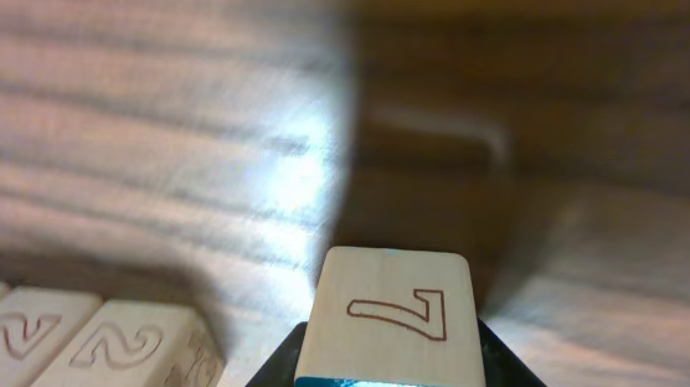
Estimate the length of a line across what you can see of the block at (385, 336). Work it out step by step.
True size ≈ 3.0 cm
Edges: (305, 336), (478, 336)
Size in pixels = 478 - 305 = 173 px
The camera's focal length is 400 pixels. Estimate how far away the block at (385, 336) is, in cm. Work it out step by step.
Depth = focal length × true size / size in pixels = 400 × 3.0 / 173 = 6.9 cm
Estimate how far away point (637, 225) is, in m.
0.075
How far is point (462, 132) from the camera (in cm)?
7.0
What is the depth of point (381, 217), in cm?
8.3
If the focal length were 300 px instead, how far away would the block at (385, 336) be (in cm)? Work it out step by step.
Depth = focal length × true size / size in pixels = 300 × 3.0 / 173 = 5.2 cm
